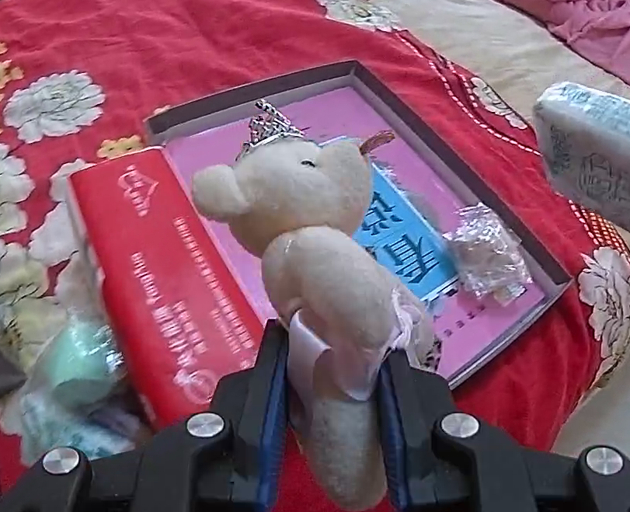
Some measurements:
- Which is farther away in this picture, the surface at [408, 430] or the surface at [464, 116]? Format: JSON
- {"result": "surface at [464, 116]"}
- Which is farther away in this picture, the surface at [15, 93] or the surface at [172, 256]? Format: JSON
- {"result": "surface at [15, 93]"}
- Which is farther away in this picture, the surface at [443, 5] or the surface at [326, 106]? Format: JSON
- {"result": "surface at [443, 5]"}
